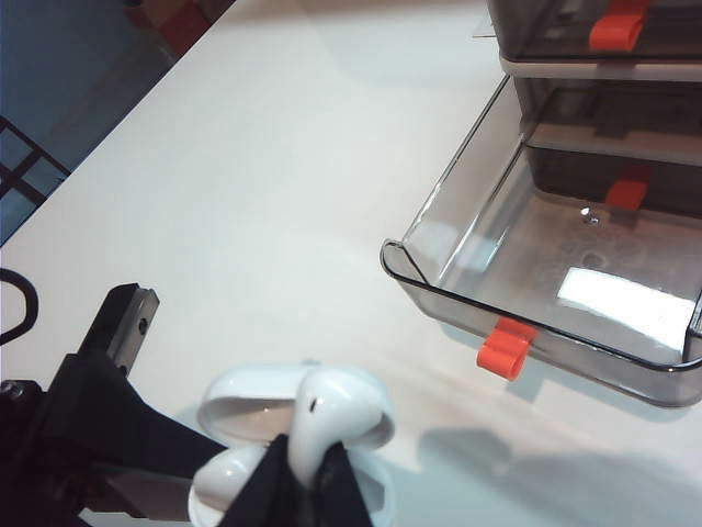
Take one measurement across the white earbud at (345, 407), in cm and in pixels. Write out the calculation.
Actual span ≈ 2.0 cm
Edge pixels: (288, 442), (383, 386)
Span in pixels = √((383 - 288)² + (442 - 386)²) = 110 px
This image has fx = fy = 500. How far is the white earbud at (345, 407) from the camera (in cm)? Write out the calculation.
Depth = focal length × actual span / span in pixels = 500 × 2.0 / 110 = 9.1 cm
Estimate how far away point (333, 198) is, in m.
0.423
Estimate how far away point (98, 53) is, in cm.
267.6
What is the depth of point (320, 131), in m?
0.490
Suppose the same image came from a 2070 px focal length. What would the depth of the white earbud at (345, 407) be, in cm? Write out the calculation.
Depth = focal length × actual span / span in pixels = 2070 × 2.0 / 110 = 37.6 cm
